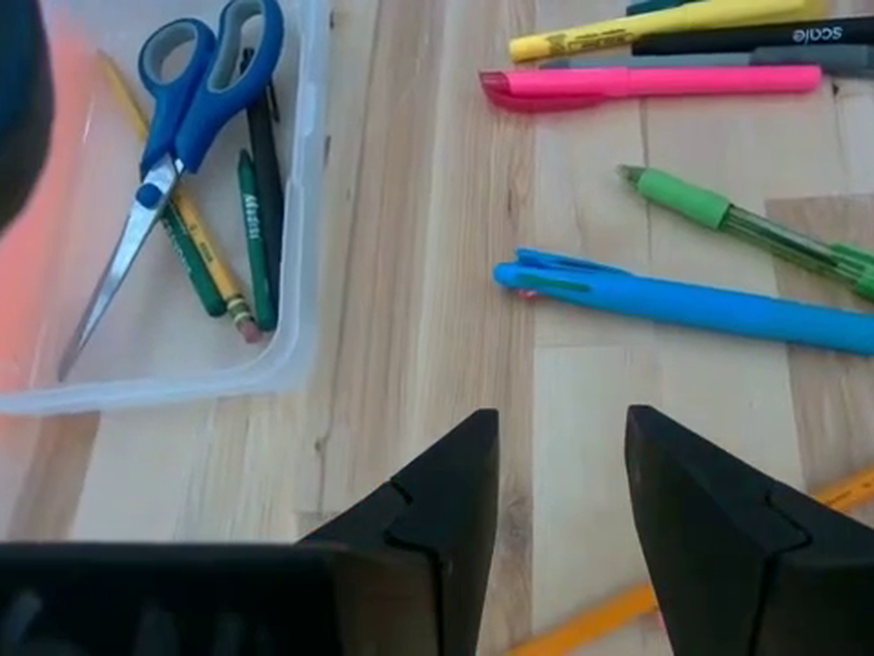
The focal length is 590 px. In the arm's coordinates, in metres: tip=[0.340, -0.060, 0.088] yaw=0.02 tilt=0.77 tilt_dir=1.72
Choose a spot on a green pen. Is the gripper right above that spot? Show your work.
Green pen: at (820, 259)
Going straight down, the gripper lands at: (579, 509)
Gap right in the picture ≈ 0.089 m
Gap up in the picture ≈ 0.081 m
Picture right, in the arm's axes = (cos(yaw), sin(yaw)) = (cos(0.02), sin(0.02)) = (1.000, 0.020)
Picture up, in the arm's axes = (-sin(yaw), cos(yaw)) = (-0.020, 1.000)
Move = gap right × picture right + gap up × picture up = 0.089 × (1.000, 0.020) + 0.081 × (-0.020, 1.000) = (0.087, 0.083) m
Goal = tip + move = (0.340, -0.060) + (0.087, 0.083) = (0.427, 0.023) m
Length of the move = √(0.087² + 0.083²) = 0.120 m
Lined up (within 0.02 m)? 0.120 ≥ 0.02, so no
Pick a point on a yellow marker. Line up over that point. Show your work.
Yellow marker: at (656, 28)
Going straight down, the gripper lands at: (579, 509)
Gap right in the picture ≈ 0.043 m
Gap up in the picture ≈ 0.197 m
Picture right, in the arm's axes = (cos(yaw), sin(yaw)) = (cos(0.02), sin(0.02)) = (1.000, 0.020)
Picture up, in the arm's axes = (-sin(yaw), cos(yaw)) = (-0.020, 1.000)
Move = gap right × picture right + gap up × picture up = 0.043 × (1.000, 0.020) + 0.197 × (-0.020, 1.000) = (0.039, 0.198) m
Goal = tip + move = (0.340, -0.060) + (0.039, 0.198) = (0.379, 0.138) m
Length of the move = √(0.039² + 0.198²) = 0.202 m
Lined up before moving (within 0.02 m)? 0.202 ≥ 0.02, so no
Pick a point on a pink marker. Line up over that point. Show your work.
Pink marker: at (656, 82)
Going straight down, the gripper lands at: (579, 509)
Gap right in the picture ≈ 0.040 m
Gap up in the picture ≈ 0.167 m
Picture right, in the arm's axes = (cos(yaw), sin(yaw)) = (cos(0.02), sin(0.02)) = (1.000, 0.020)
Picture up, in the arm's axes = (-sin(yaw), cos(yaw)) = (-0.020, 1.000)
Move = gap right × picture right + gap up × picture up = 0.040 × (1.000, 0.020) + 0.167 × (-0.020, 1.000) = (0.037, 0.168) m
Goal = tip + move = (0.340, -0.060) + (0.037, 0.168) = (0.377, 0.108) m
Length of the move = √(0.037² + 0.168²) = 0.172 m
Lined up before moving (within 0.02 m)? 0.172 ≥ 0.02, so no
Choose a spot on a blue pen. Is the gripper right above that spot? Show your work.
Blue pen: at (700, 308)
Going straight down, the gripper lands at: (579, 509)
Gap right in the picture ≈ 0.044 m
Gap up in the picture ≈ 0.064 m
Picture right, in the arm's axes = (cos(yaw), sin(yaw)) = (cos(0.02), sin(0.02)) = (1.000, 0.020)
Picture up, in the arm's axes = (-sin(yaw), cos(yaw)) = (-0.020, 1.000)
Move = gap right × picture right + gap up × picture up = 0.044 × (1.000, 0.020) + 0.064 × (-0.020, 1.000) = (0.043, 0.065) m
Goal = tip + move = (0.340, -0.060) + (0.043, 0.065) = (0.383, 0.005) m
Length of the move = √(0.043² + 0.065²) = 0.078 m
Lined up (within 0.02 m)? 0.078 ≥ 0.02, so no
